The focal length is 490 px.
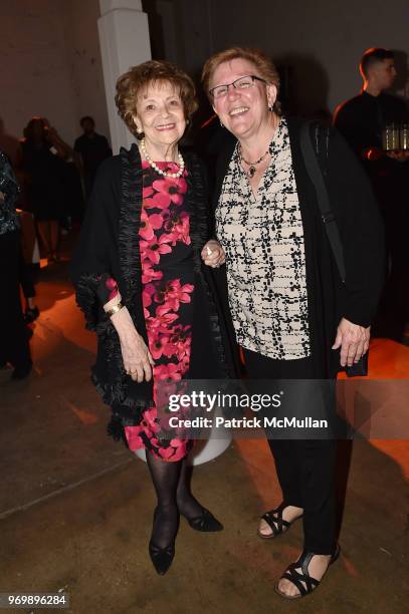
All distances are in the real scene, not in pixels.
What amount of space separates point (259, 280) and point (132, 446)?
0.78 m

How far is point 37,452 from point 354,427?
1665 millimetres

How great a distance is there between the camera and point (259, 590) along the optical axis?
1717 millimetres

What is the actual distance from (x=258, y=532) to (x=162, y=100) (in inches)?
64.7

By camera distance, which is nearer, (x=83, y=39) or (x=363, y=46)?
(x=363, y=46)

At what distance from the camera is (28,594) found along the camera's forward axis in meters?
1.76

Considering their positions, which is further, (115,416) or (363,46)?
(363,46)

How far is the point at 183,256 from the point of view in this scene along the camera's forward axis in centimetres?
164

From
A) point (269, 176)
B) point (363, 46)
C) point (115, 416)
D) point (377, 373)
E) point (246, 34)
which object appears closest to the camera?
point (269, 176)

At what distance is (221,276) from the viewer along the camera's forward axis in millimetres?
1764

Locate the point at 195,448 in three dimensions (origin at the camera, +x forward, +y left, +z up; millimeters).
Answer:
(2387, 44, -690)

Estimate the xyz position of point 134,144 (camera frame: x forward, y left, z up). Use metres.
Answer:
(1.65, 0.24, 0.54)

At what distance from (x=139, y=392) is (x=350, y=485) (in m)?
1.10

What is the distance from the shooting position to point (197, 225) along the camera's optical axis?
1.65 metres

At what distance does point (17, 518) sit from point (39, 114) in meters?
9.29

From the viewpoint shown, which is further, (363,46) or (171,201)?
(363,46)

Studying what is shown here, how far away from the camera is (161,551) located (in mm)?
1849

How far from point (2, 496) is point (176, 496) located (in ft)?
2.90

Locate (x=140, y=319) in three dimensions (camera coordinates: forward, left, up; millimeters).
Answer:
(1646, 215, -42)

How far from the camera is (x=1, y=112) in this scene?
30.4ft

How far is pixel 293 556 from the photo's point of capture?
185 cm

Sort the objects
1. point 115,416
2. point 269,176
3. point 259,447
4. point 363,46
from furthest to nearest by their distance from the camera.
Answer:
point 363,46
point 259,447
point 115,416
point 269,176

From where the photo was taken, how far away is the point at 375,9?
21.4ft
